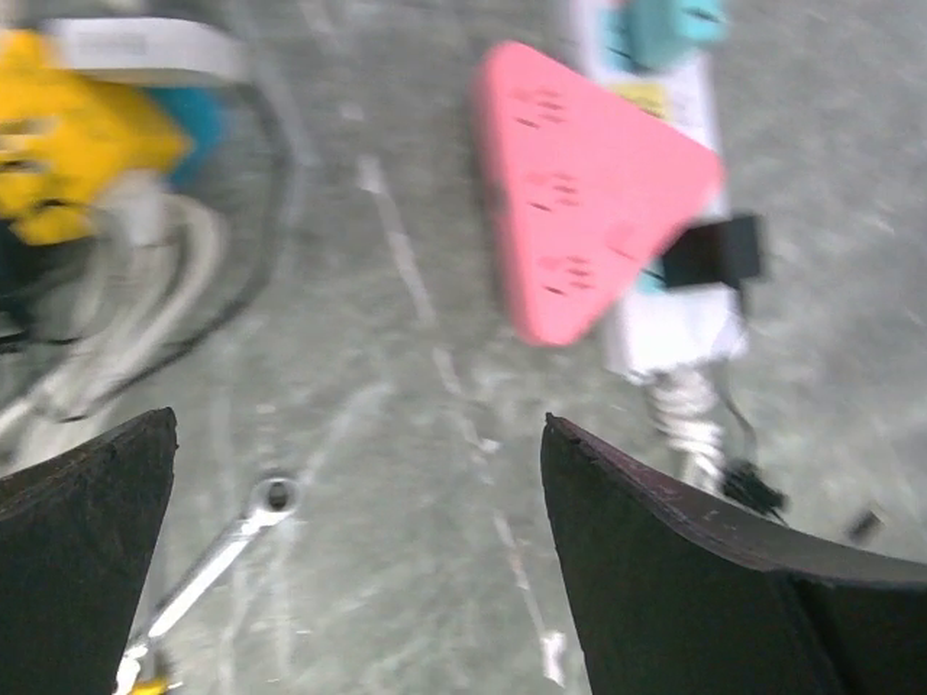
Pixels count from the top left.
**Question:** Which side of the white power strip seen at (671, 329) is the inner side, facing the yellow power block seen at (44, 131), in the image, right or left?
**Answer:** left

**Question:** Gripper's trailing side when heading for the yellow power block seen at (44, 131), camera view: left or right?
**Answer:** right

